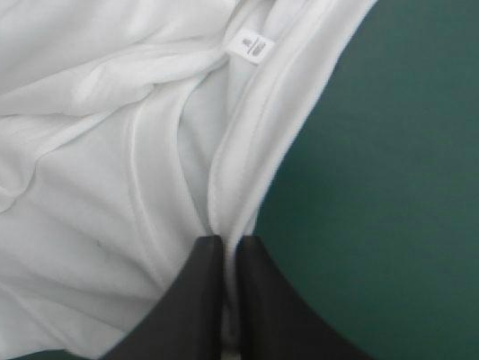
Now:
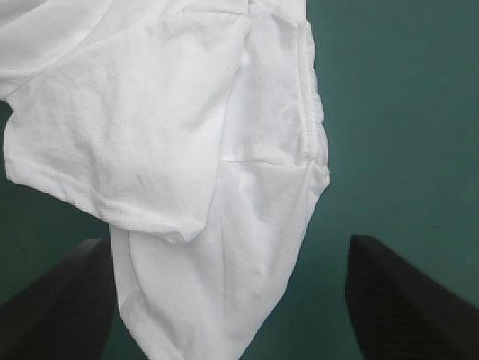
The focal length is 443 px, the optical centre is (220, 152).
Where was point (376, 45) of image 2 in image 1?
[417, 195]
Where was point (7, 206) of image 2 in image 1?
out of view
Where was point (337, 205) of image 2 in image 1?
out of view
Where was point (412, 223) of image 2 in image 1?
out of view
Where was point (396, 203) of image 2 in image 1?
out of view
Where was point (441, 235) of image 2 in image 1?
out of view
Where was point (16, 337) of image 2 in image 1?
on the gripper
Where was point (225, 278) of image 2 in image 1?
out of view
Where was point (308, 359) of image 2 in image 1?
out of view
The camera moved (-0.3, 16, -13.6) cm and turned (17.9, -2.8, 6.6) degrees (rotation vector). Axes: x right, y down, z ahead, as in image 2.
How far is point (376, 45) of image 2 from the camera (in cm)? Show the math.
Same point in image 1: (417, 195)
Lens distortion: small
Corrected for the turn = (417, 195) rotated by (-17.9, 2.8, -6.6) degrees = (473, 319)
Parallax in y = 319 - 45 = 274 px
Pixels from centre = 319 - 152 = 167 px
Depth = (focal length * move down - pixels from centre * move ahead) / parallax = (443 * 16 - 167 * (-13.6)) / 274 = (7088 - (-2271.2)) / 274 = 9359.2 / 274 = 34.2 cm
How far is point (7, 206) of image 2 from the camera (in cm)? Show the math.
Same point in image 1: out of view, so can't triangulate
Depth by eye: about 35.9 cm
